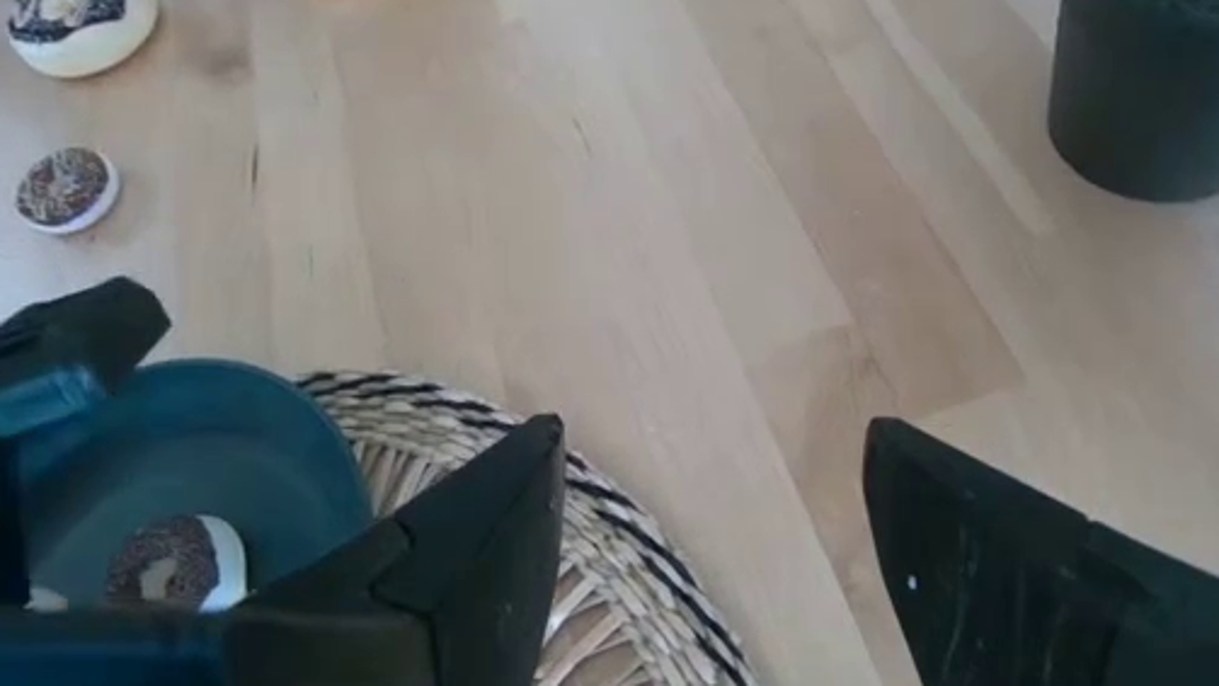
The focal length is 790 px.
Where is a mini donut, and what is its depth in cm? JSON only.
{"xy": [71, 187], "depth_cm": 40.5}
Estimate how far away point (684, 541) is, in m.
0.281
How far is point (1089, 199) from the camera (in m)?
0.323
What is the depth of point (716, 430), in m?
0.300
